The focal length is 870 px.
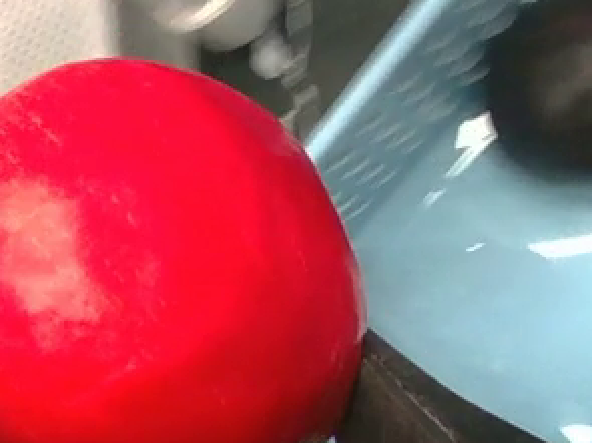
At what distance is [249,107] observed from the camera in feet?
0.408

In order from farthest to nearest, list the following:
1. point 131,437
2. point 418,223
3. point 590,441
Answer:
point 418,223, point 590,441, point 131,437

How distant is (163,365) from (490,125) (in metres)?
0.199

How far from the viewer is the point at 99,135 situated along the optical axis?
111mm

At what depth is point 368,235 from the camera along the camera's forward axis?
335 mm

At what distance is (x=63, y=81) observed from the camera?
0.119 metres

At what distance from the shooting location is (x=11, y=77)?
320 mm

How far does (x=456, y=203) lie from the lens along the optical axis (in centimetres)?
32.4

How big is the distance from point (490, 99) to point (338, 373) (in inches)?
6.84

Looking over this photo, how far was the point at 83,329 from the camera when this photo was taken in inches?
4.04

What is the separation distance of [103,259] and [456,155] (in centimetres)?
23.6

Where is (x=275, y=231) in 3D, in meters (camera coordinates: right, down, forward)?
(-0.003, 0.001, 0.113)

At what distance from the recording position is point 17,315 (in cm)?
10.3

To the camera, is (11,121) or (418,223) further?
(418,223)

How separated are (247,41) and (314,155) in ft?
0.345

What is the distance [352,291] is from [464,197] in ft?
0.677

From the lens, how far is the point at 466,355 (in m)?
0.321

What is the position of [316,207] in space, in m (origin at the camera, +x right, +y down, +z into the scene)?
(0.002, -0.002, 0.121)

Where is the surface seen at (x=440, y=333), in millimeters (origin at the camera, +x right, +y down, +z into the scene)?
(50, 40, 325)

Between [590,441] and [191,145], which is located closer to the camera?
[191,145]

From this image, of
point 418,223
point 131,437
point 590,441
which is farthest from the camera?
point 418,223

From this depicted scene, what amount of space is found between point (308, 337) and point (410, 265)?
21.8 cm

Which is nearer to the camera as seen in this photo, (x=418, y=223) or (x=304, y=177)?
(x=304, y=177)
